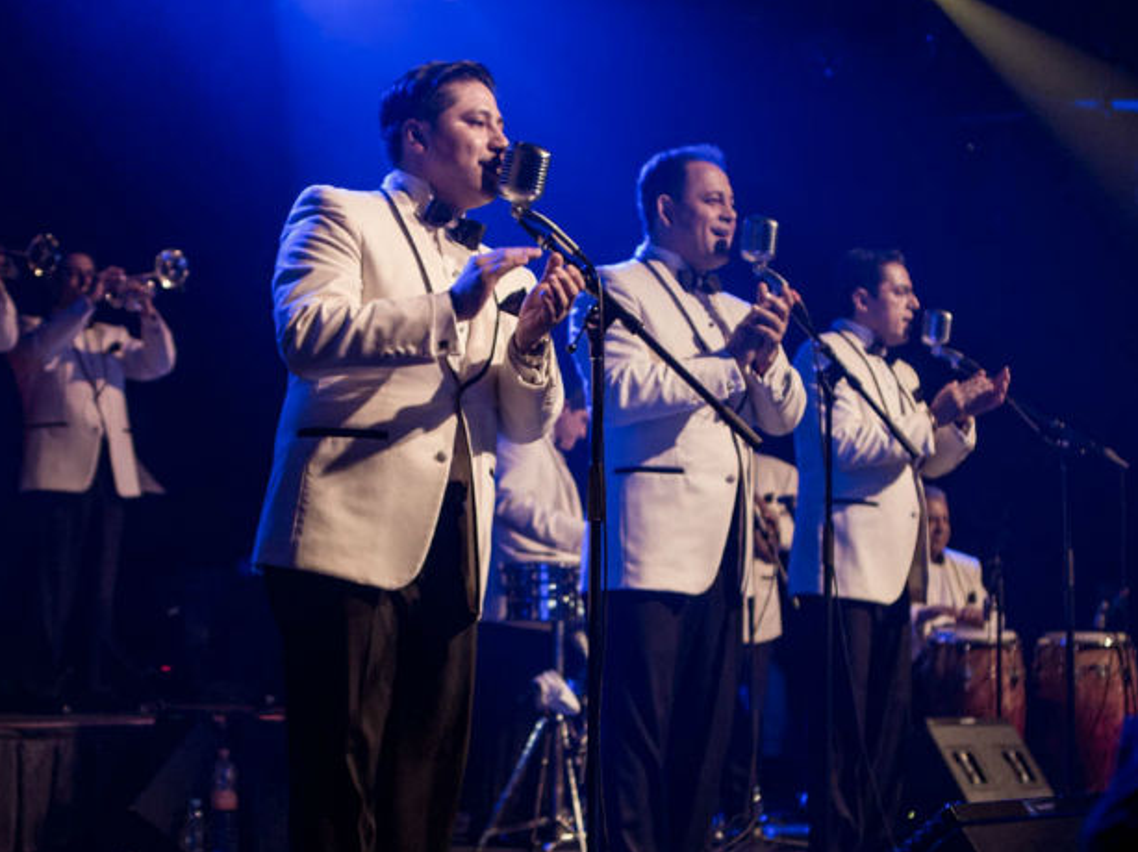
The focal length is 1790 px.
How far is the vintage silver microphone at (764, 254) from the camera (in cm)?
475.4
